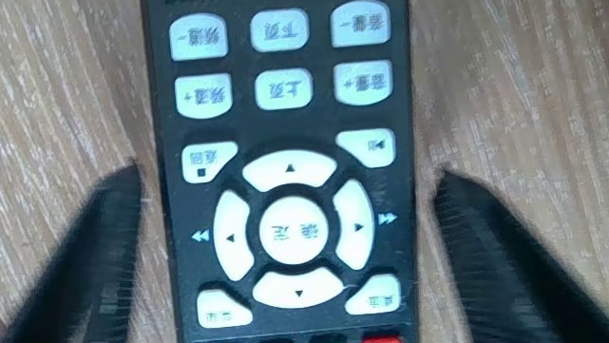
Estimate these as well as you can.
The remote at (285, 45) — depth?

Estimated at 10.5 cm.

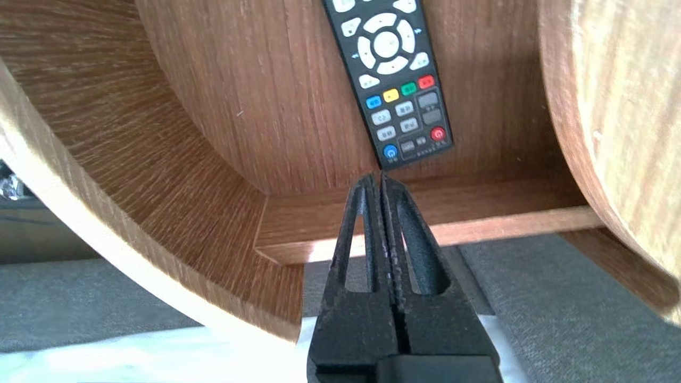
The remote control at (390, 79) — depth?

Estimated at 19.4 cm.

